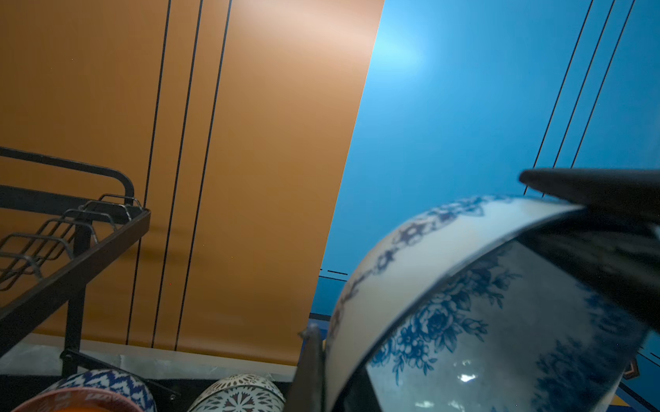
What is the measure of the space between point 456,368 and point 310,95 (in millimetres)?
348

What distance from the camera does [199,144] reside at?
375mm

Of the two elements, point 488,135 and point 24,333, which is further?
point 488,135

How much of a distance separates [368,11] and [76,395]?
19.46 inches

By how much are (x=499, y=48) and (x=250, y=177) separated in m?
0.426

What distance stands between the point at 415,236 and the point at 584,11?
1.904ft

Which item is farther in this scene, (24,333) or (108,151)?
(108,151)

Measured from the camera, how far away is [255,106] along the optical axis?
1.221ft

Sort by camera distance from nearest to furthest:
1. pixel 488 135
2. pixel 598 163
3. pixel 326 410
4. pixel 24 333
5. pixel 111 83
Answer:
1. pixel 326 410
2. pixel 24 333
3. pixel 111 83
4. pixel 488 135
5. pixel 598 163

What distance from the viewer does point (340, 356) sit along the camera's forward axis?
68 millimetres

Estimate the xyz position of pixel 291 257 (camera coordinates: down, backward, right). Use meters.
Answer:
(0.076, -0.431, -0.062)

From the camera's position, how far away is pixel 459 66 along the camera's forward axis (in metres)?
0.394

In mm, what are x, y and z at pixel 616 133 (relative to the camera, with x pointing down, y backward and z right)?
(-119, -451, 501)

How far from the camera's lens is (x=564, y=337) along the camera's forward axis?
0.109 metres

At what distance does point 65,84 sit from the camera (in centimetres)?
33.8

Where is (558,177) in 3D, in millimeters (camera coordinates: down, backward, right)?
(-7, -64, 56)

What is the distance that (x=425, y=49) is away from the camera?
0.382m

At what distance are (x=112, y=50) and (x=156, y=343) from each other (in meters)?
0.411

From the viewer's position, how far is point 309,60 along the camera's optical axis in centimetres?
36.7

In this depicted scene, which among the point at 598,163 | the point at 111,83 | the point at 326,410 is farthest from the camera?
the point at 598,163

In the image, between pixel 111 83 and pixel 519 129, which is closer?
pixel 111 83

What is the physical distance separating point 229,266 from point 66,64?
33.0 centimetres

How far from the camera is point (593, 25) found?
404 mm
